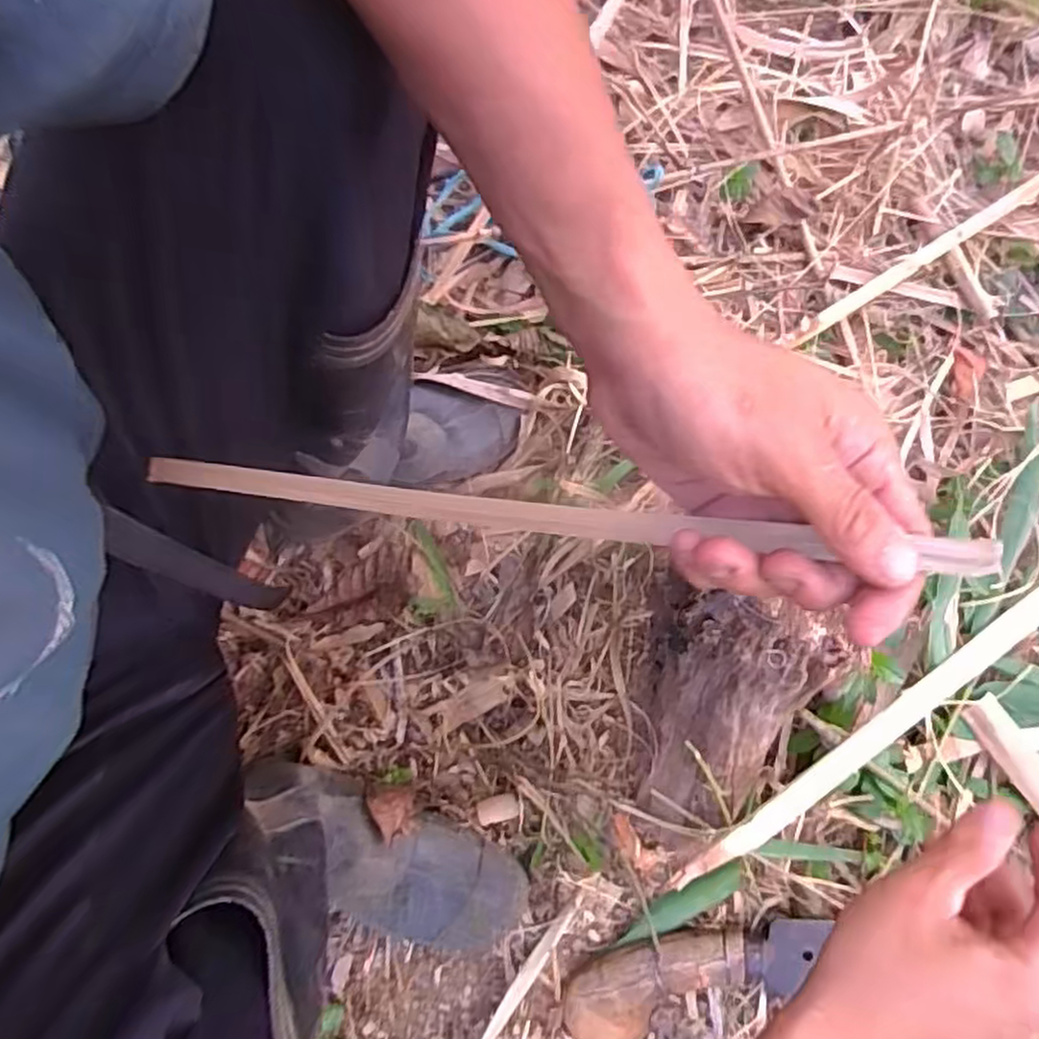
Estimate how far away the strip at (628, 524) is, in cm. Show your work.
Edges: (147, 479), (998, 563)
True span ≈ 36.2 cm
Span in pixels = sqrt((998 - 147)^2 + (563 - 479)^2) = 855 px
Focal length ≈ 730 px
Distance from the camera = focal length * true span / span in pixels = 730 * 36.2 / 855 = 30.9 cm
